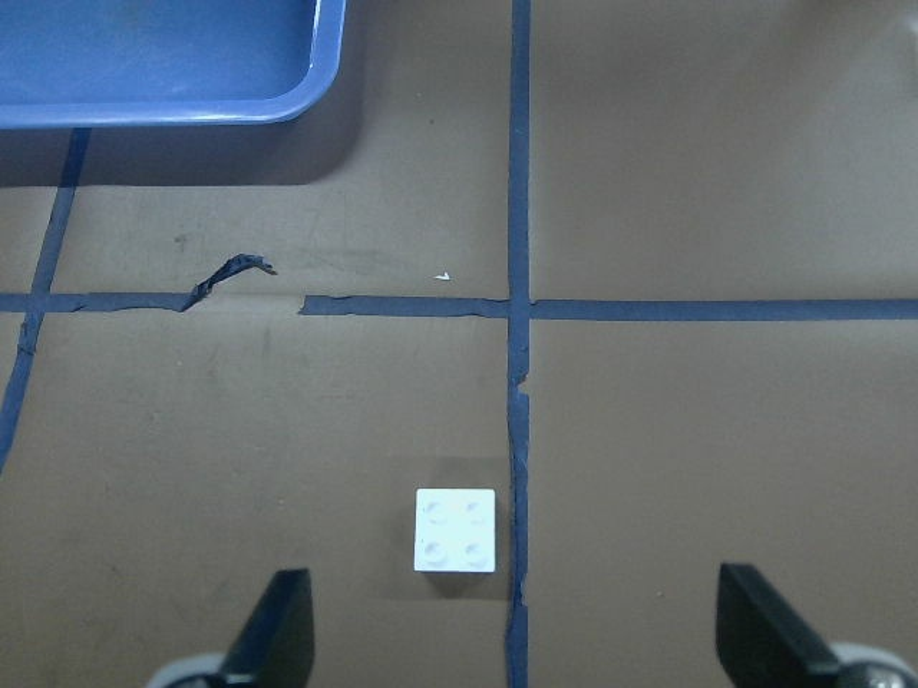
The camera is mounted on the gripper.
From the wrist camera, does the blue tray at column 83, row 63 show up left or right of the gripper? Hmm, left.
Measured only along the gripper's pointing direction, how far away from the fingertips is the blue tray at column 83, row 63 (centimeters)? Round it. Around 24 cm to go.
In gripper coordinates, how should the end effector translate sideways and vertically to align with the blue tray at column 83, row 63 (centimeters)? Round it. It's 23 cm to the left and 19 cm up in the gripper's frame.
